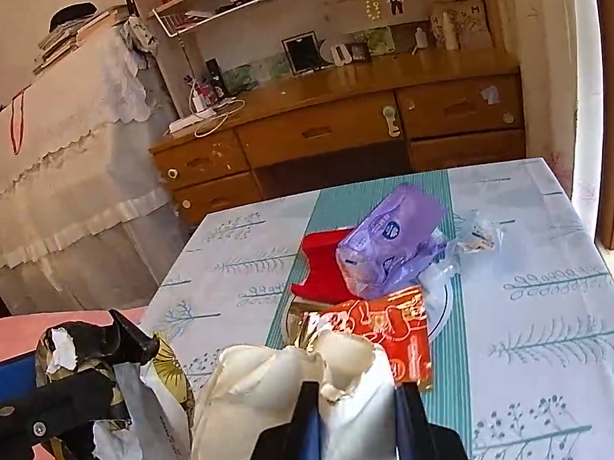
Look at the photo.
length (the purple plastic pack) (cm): 14.7
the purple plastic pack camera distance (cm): 48.6
